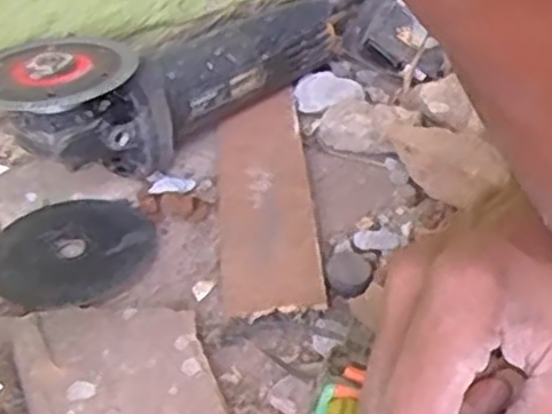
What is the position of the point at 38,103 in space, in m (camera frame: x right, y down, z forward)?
(-0.131, -0.058, 0.464)

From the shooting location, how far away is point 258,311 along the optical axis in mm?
476

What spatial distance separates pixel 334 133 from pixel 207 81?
9.8 cm

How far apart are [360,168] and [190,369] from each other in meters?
0.207

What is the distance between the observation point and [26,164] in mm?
575

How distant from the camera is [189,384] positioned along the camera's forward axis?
43.1cm

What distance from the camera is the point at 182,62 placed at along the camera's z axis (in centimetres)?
55.1

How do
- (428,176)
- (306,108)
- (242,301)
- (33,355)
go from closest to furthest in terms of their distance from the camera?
1. (33,355)
2. (242,301)
3. (428,176)
4. (306,108)

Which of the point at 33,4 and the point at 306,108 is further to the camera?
the point at 306,108

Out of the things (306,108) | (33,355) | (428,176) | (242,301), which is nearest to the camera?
(33,355)

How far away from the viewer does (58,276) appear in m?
0.494

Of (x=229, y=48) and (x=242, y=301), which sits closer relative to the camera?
(x=242, y=301)

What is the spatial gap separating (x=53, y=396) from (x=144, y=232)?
5.25 inches

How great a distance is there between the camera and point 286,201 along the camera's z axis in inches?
21.30

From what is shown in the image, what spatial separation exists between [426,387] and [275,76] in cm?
39.6

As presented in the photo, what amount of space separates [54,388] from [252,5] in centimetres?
36.5

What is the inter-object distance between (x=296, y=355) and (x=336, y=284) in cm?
5.3

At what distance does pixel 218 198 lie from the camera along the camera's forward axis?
551 mm

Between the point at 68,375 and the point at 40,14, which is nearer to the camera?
the point at 68,375

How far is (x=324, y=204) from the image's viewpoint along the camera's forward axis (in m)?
0.547

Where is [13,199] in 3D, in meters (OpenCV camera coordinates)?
(-0.169, -0.006, 0.551)

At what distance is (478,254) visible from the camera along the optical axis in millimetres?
242

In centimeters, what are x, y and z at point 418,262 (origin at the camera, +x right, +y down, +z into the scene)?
(4.6, 1.8, 25.9)
